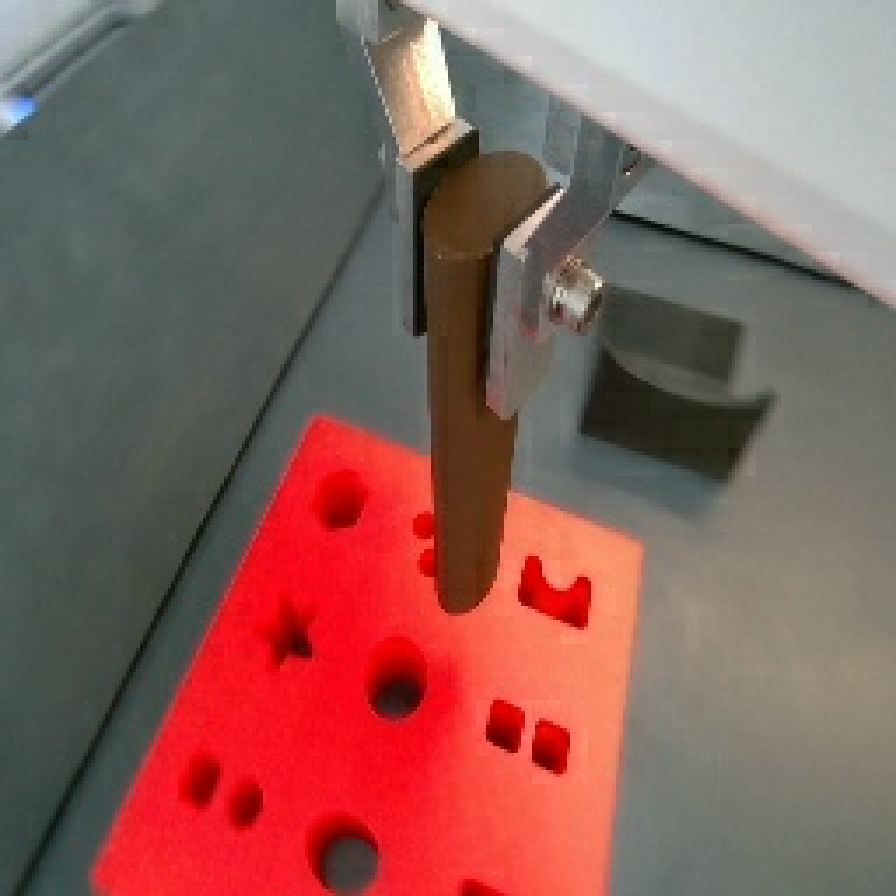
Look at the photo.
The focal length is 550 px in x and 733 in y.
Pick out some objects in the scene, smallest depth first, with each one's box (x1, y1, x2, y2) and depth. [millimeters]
- red board with holes: [94, 420, 640, 896], 296 mm
- dark gray block: [0, 0, 378, 892], 409 mm
- dark gray block: [581, 290, 774, 480], 476 mm

